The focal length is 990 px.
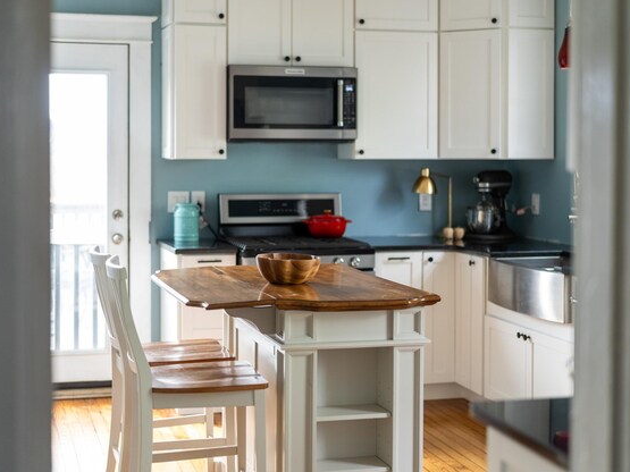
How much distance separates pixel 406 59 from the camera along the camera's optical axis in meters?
5.34

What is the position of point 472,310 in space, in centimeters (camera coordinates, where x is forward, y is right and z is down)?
(511, 82, 39)

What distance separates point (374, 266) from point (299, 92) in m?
0.99

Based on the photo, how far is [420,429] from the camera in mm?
3322

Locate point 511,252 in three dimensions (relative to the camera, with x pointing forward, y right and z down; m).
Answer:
(4.87, 0.97, 0.08)

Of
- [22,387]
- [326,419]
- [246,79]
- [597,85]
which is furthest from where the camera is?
[246,79]

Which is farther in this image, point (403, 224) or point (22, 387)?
point (403, 224)

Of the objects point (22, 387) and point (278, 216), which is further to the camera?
point (278, 216)

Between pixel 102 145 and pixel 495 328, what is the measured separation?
2.31 metres

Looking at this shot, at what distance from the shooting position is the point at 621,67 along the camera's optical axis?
88cm

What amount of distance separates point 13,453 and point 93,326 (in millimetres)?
4838

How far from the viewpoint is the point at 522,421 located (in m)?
1.46

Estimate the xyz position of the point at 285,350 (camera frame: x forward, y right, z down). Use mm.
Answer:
(3173, -95, 366)

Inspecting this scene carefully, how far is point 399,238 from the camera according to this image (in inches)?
220

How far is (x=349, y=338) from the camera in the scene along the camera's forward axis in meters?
3.24

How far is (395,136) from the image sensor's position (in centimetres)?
536

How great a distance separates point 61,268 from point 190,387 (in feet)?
8.07

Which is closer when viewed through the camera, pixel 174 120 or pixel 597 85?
pixel 597 85

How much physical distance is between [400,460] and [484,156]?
2.40 metres

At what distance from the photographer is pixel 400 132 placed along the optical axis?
17.6ft

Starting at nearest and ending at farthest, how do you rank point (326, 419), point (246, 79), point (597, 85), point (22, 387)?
point (22, 387) < point (597, 85) < point (326, 419) < point (246, 79)

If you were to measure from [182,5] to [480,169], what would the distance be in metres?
2.04

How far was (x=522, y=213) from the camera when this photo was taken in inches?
223
